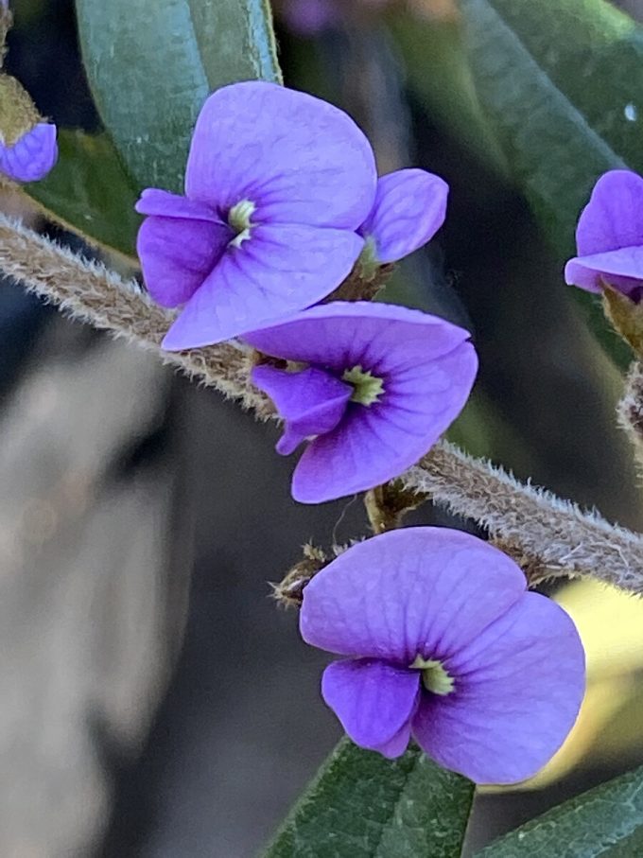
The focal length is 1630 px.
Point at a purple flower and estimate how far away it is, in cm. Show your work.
Position in the image: (444, 655)
Opposite edges: (320, 572), (566, 731)
Apparent span = √((566 − 320)² + (731 − 572)²) = 293 px
Physical span ≈ 1.3 cm
Distance = focal length × physical span / apparent span = 1630 × 1.3 / 293 = 7.2 cm
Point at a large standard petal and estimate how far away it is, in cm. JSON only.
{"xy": [359, 337], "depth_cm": 6.9}
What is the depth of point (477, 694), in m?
0.073
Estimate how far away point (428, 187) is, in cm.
7.3
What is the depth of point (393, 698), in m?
0.072
